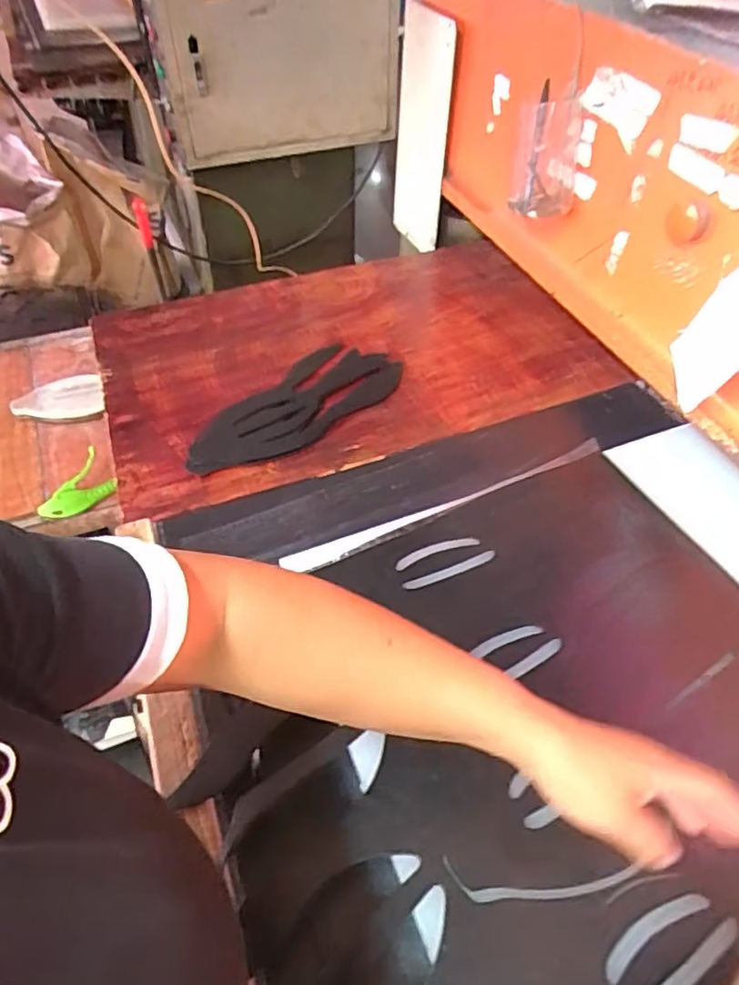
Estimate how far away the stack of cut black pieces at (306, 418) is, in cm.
75.2
